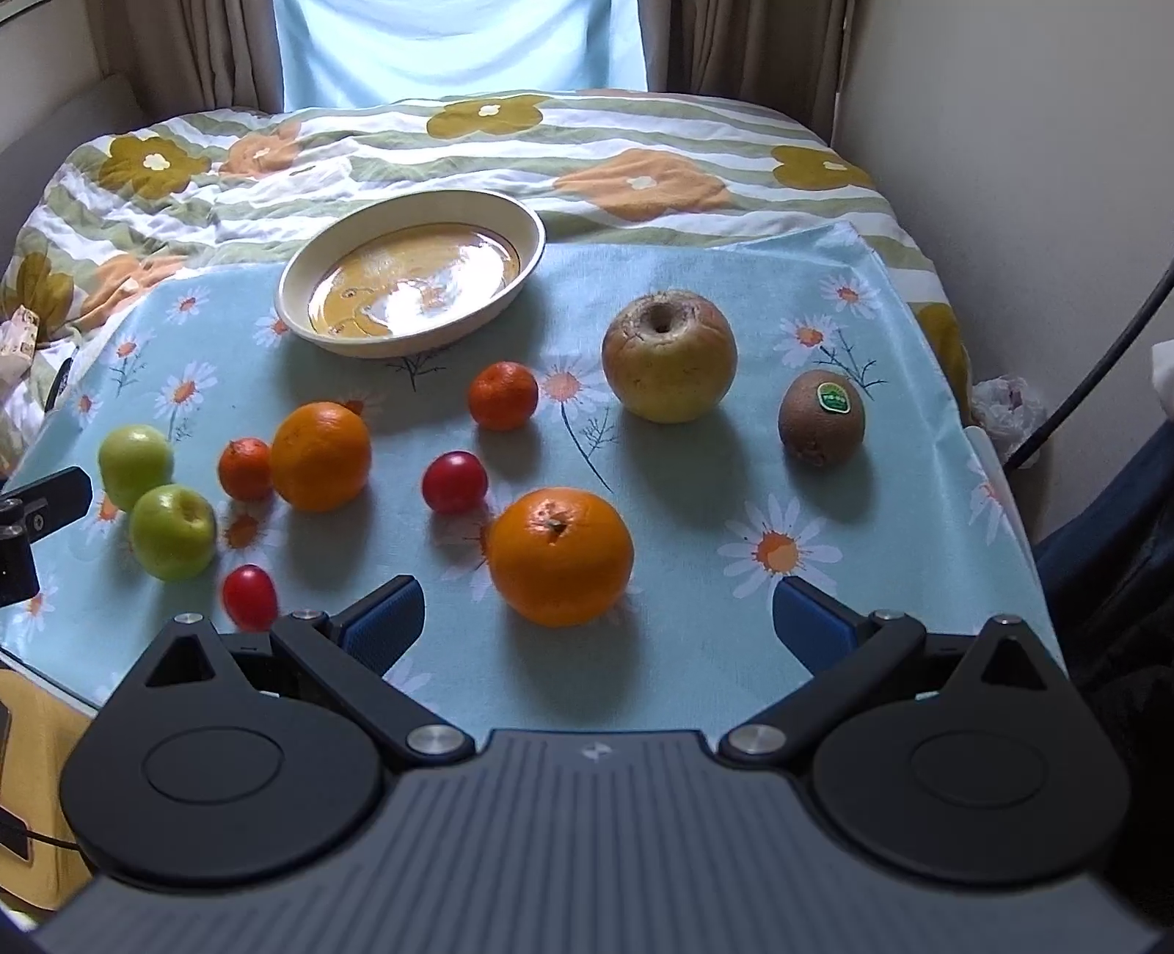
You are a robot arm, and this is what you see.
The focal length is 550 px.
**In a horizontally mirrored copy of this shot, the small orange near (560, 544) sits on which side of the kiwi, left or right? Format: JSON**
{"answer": "right"}

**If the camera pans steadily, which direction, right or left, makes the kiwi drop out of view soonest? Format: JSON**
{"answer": "left"}

